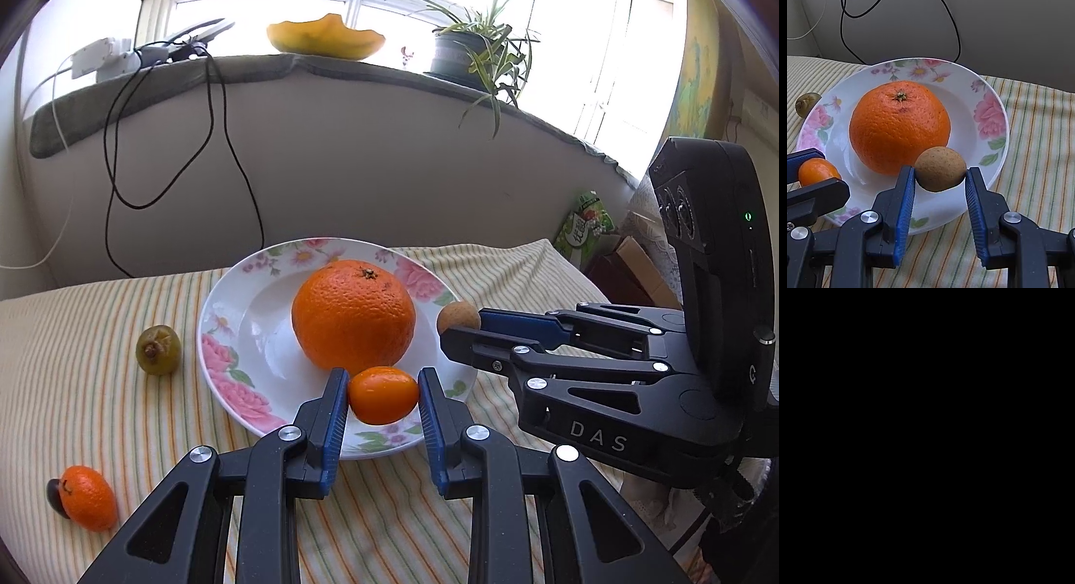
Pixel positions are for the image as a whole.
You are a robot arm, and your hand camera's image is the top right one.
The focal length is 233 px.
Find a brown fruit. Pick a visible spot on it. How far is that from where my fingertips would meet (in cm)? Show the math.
Where the fingertips would meet: at (939, 178), depth ≈ 12.9 cm
Brown fruit: at (941, 169), depth ≈ 11.5 cm
Ahead = object depth - fingertip depth = 11.5 - 12.9 = -1.4 cm
Right of the fingertips ≈ 0.1 cm
Down from the fingertips ≈ -0.9 cm
Total distance = √(ahead² + right² + down²) = √((-1.4)² + 0.1² + (-0.9)²) = 1.7 cm
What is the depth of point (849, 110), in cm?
21.8
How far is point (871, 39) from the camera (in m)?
0.50
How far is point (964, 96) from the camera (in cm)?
20.7
